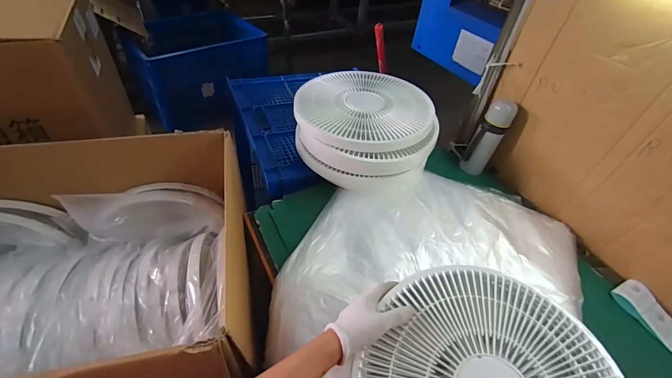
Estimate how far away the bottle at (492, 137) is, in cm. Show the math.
Edge pixels: (509, 99), (467, 173)
Real size ~ 22.9 cm
Size in pixels = sqrt((509 - 467)**2 + (173 - 99)**2) = 85 px
Focal length ~ 320 px
Distance from the camera = focal length * real size / size in pixels = 320 * 22.9 / 85 = 86.2 cm
